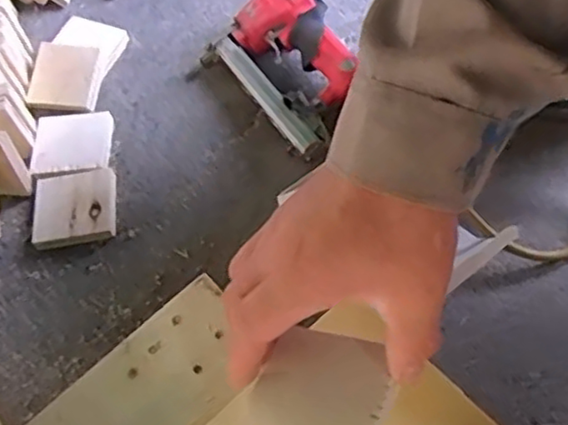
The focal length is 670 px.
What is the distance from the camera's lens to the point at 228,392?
44.6 centimetres

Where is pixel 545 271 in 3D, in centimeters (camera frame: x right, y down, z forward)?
(22.7, 5.1, 57.0)

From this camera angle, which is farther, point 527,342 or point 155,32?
point 155,32

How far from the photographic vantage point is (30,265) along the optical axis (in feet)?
2.078

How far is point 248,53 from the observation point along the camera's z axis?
2.370ft

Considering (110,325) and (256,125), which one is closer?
(110,325)

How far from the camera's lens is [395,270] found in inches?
12.18

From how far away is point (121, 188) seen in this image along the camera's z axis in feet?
2.186

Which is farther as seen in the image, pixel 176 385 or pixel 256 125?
pixel 256 125

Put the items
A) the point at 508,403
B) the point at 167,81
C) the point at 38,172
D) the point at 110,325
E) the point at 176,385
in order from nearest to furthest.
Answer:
the point at 176,385 < the point at 508,403 < the point at 110,325 < the point at 38,172 < the point at 167,81

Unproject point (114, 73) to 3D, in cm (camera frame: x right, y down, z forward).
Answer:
(-18.7, -15.4, 75.0)

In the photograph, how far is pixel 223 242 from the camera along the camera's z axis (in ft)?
2.027

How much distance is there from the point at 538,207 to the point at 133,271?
1.231ft

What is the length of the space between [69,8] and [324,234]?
2.027 ft

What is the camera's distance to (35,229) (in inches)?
24.78

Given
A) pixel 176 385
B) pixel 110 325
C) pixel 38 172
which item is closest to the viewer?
pixel 176 385

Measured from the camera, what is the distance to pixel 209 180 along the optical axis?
664 millimetres

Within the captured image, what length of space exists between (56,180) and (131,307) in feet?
0.504

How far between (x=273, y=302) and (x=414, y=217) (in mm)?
79

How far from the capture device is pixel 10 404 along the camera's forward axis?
1.877ft

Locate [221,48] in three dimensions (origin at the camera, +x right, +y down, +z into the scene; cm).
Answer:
(-6.6, -17.4, 71.3)

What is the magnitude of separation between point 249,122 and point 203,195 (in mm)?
98

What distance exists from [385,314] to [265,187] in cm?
32.9
